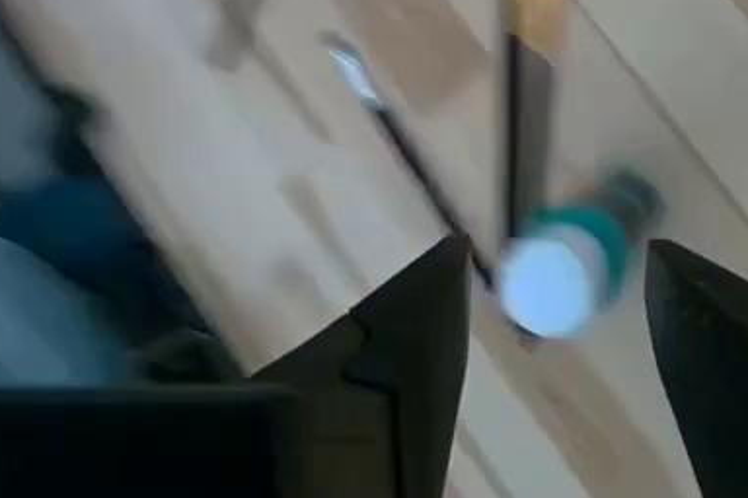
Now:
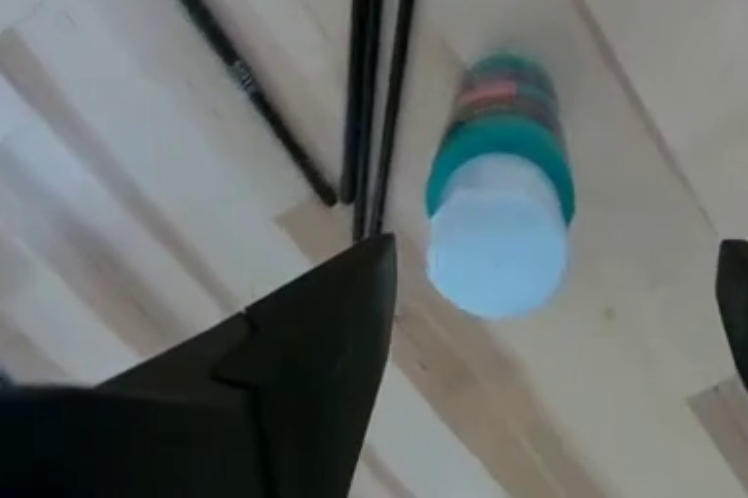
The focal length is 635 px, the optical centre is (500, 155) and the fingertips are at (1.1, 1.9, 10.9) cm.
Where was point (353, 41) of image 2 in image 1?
[506, 163]
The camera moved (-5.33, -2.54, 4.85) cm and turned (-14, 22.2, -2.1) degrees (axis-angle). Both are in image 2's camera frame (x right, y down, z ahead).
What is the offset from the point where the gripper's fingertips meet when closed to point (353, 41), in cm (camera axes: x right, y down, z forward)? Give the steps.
Match in image 1: (506, 163)
Lens distortion: small
Corrected for the turn = (506, 163) rotated by (14, -22.2, 2.1) degrees = (246, -7)
Disparity in x = 246 - 353 = -107 px
Pixels from centre = 246 - 500 = -254 px
Depth = (focal length * move right - pixels from centre * move ahead) / disparity = (635 * (-5.33) - (-254) * 4.85) / (-107) = (-3384.55 - (-1231.9)) / (-107) = -2152.65 / (-107) = 20.1 cm
Right of the camera = (x - centre x) * depth / focal length = (353 - 500) * 20.1 / 635 = -4.7 cm
Down from the camera = (y - centre y) * depth / focal length = (41 - 155) * 20.1 / 635 = -3.6 cm
From the fingertips = (right, down, depth) - fingertips = (-4.7, -3.6, 20.1) - (1.1, 1.9, 10.9) = (-5.8, -5.5, 9.2) cm
Is that point where the fingertips would close? no
